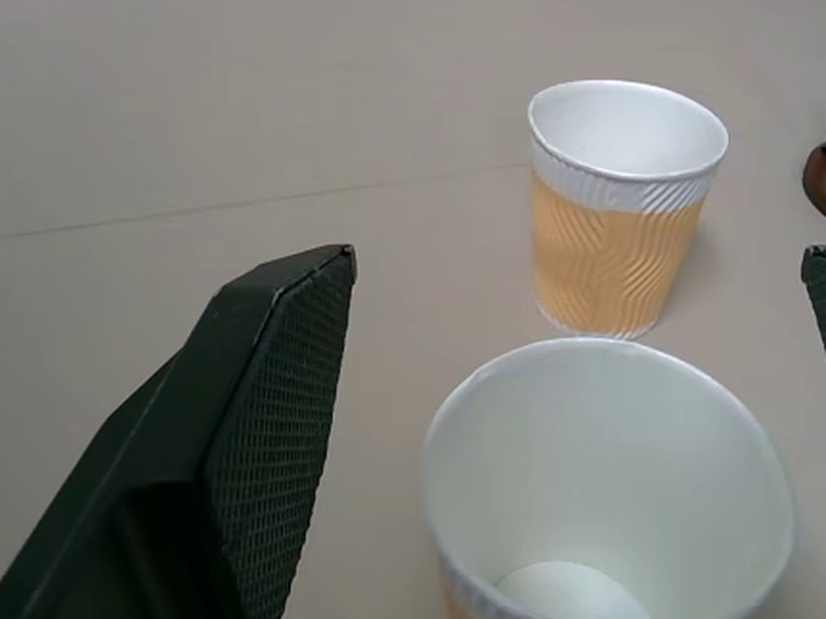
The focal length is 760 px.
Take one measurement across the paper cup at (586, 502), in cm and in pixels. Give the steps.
True span ≈ 7.7 cm
Endpoints: (423, 502), (792, 502)
Span in pixels = 792 - 423 = 369 px
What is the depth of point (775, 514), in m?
0.151
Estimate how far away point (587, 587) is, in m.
0.201
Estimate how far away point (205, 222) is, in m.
0.347
